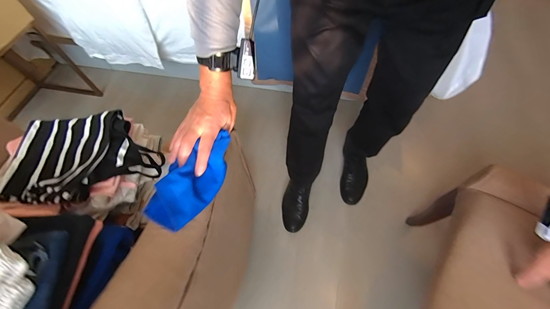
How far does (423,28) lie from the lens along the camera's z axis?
51.4cm

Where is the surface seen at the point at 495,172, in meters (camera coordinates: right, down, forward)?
(0.503, 0.041, 0.590)

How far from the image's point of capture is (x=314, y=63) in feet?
1.994

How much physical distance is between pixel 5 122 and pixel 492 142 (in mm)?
1759

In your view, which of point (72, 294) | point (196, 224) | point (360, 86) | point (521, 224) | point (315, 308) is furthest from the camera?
point (360, 86)

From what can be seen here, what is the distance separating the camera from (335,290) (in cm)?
91.2

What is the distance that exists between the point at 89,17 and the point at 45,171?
0.868 m

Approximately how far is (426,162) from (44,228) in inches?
53.67

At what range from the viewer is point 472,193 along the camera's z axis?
62.6 cm

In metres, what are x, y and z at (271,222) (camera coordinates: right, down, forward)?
(-0.013, 0.266, 1.016)

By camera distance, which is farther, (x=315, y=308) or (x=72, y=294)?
(x=315, y=308)

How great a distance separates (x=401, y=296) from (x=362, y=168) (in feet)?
1.521

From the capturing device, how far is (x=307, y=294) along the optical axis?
90.0 cm

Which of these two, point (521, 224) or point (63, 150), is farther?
point (521, 224)

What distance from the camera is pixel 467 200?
62.3cm

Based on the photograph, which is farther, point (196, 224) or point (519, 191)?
point (519, 191)

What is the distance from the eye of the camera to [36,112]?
1295 mm

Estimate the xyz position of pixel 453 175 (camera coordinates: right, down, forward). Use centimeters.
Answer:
(80.0, 9.6, 115.7)

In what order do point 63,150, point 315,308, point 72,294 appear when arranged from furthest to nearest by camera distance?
1. point 315,308
2. point 63,150
3. point 72,294

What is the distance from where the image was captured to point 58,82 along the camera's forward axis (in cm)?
152.9

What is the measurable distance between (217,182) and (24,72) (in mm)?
1612

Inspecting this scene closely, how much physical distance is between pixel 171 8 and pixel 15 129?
0.649 meters

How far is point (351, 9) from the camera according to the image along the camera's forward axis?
0.518 metres
